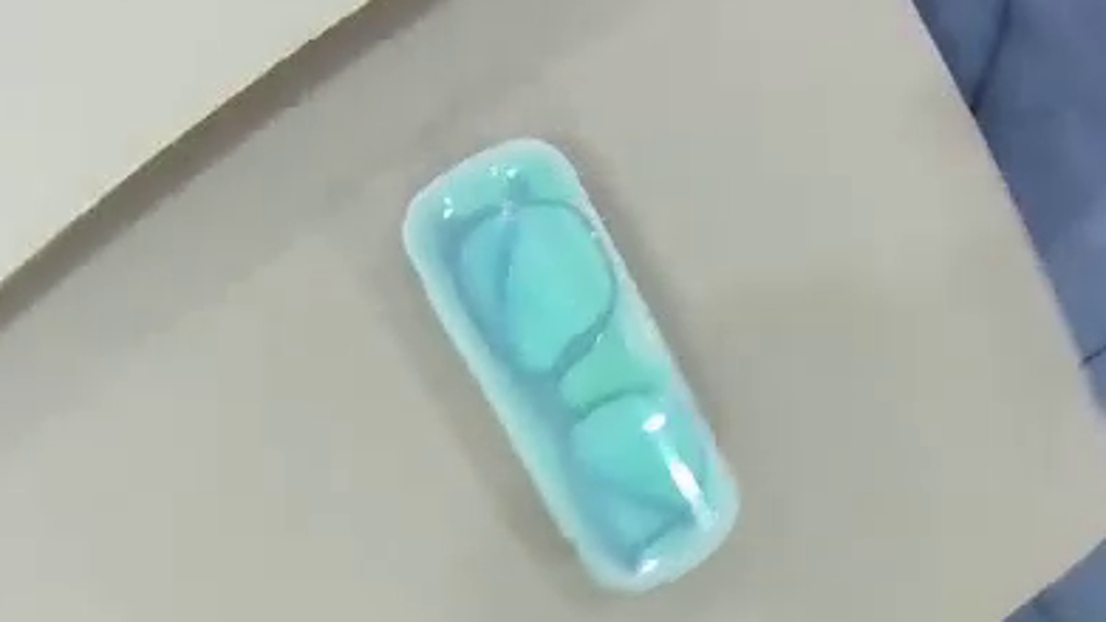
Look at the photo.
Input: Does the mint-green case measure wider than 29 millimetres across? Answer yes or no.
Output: Yes
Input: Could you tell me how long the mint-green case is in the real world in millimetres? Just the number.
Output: 160
